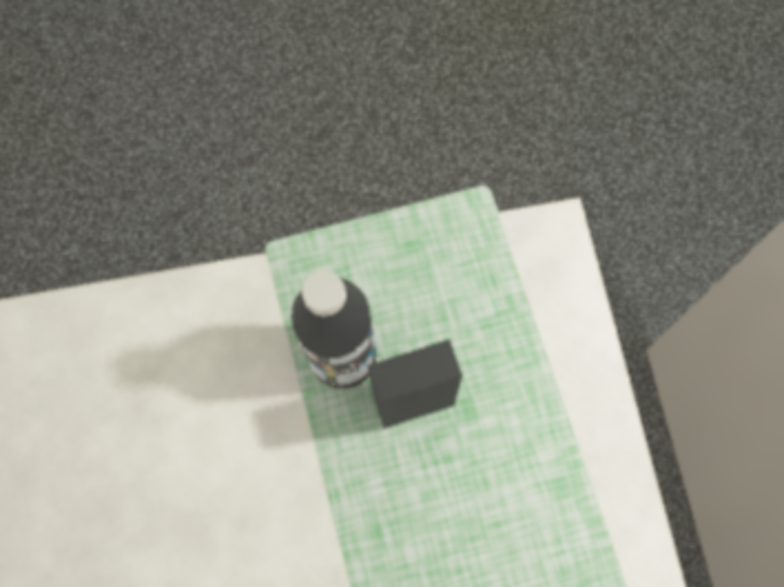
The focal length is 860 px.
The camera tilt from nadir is 18 degrees.
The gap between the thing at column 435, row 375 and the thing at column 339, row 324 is 0.017 m.
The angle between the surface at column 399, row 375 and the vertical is 90 degrees.
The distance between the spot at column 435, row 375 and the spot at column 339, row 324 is 0.086 m.
